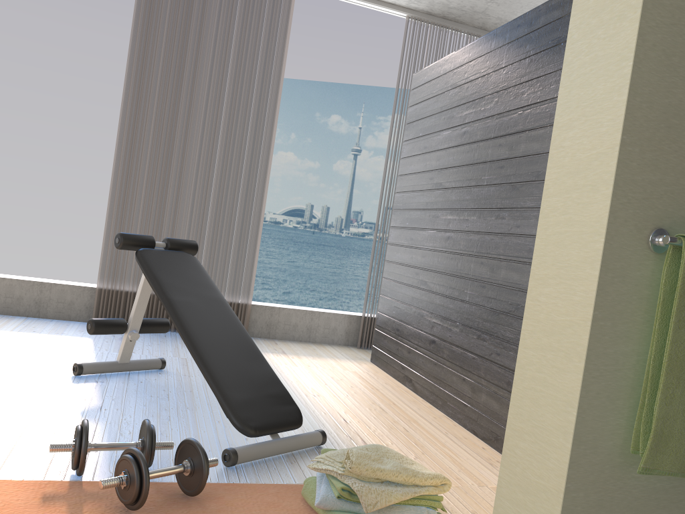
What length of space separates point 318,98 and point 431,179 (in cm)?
3219

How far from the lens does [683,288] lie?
1022mm

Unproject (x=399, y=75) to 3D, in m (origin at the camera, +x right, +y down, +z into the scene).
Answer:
(0.46, -1.47, 4.80)

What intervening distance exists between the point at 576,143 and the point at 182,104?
12.0ft

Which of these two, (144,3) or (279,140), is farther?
(279,140)

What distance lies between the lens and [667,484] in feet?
3.70

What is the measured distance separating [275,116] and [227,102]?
371 mm

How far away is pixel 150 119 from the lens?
429 cm

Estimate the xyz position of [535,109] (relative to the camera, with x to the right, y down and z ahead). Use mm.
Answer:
(917, -701, 2820)

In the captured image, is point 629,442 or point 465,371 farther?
point 465,371

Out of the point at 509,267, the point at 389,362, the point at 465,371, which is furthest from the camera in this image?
the point at 389,362

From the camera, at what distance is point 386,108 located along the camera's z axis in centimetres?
3384

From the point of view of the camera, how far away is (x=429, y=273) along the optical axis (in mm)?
3669

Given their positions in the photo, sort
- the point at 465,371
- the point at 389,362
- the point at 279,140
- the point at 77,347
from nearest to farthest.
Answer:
the point at 465,371, the point at 77,347, the point at 389,362, the point at 279,140

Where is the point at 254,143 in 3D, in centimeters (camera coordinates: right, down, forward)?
(-67, -87, 454)

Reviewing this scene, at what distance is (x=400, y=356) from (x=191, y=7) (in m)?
2.89

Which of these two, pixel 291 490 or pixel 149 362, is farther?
pixel 149 362

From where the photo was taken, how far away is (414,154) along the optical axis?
4129 mm

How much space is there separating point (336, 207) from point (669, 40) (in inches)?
1319

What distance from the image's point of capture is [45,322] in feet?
13.4

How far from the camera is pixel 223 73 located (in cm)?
439

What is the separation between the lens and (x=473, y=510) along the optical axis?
2069 millimetres

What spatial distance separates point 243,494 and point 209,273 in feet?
8.87
